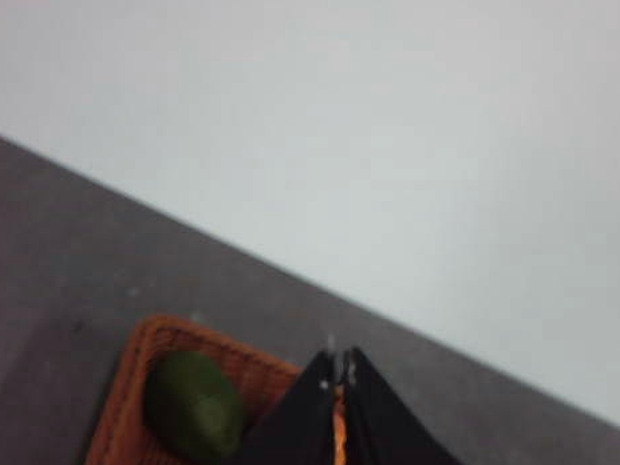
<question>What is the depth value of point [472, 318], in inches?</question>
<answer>34.1 inches</answer>
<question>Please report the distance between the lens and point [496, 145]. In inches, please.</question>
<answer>29.8 inches</answer>
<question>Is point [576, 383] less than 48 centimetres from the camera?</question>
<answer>Nope</answer>
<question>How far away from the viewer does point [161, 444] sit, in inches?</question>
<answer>16.7 inches</answer>
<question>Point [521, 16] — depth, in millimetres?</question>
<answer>695 millimetres</answer>
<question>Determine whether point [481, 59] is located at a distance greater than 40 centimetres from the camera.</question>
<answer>Yep</answer>
